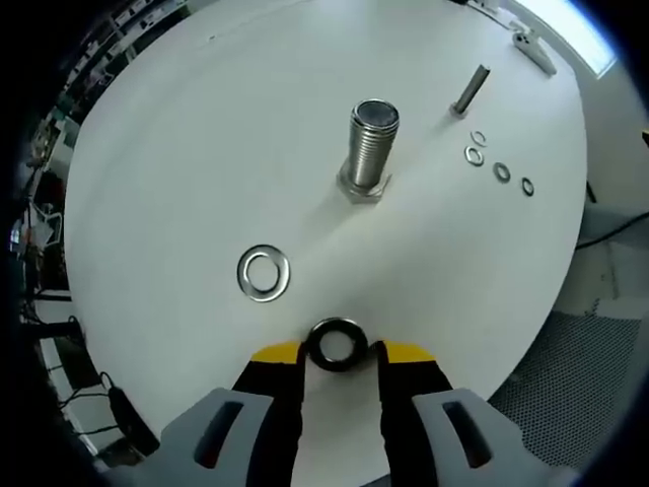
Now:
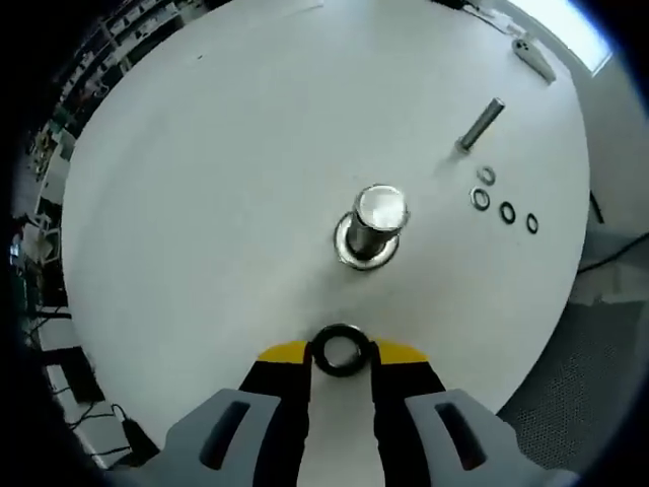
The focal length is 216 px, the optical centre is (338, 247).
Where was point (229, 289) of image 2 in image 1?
[227, 231]
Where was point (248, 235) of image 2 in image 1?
[251, 179]
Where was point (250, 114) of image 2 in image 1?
[259, 81]
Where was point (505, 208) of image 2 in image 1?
[500, 168]
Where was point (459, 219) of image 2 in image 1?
[454, 172]
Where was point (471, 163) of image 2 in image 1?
[464, 126]
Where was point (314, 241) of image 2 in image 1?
[314, 183]
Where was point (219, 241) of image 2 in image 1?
[221, 187]
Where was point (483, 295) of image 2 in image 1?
[482, 246]
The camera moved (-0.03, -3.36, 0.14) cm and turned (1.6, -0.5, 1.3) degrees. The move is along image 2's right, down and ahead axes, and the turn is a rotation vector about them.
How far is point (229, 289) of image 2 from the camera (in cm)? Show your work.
Same point in image 1: (227, 231)
Lens distortion: too large to triangulate
Depth by eye ≈ 12.9 cm
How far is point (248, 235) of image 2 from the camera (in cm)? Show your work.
Same point in image 1: (251, 179)
Lens distortion: too large to triangulate
Depth by eye ≈ 13.4 cm
